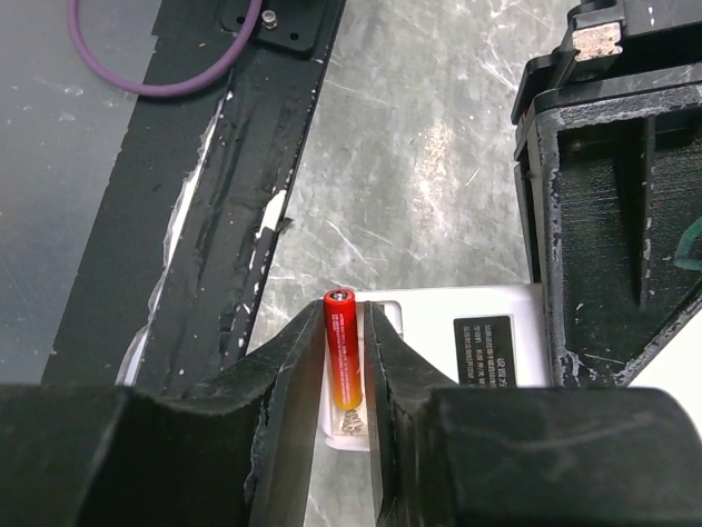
**Say the depth of pixel (666, 242).**
Approximately 0.110 m

**What's the distance to pixel (456, 52) from the camera position?**
Approximately 0.343 m

**Along the viewing direction, how far away is pixel (60, 361)?**
Approximately 0.281 m

**Depth reading at pixel (25, 143)?**
Approximately 0.296 m

**What's the distance between pixel (618, 99) and pixel (666, 242)?**
Approximately 0.040 m

**camera to pixel (618, 99) distance pls**
Approximately 0.098 m

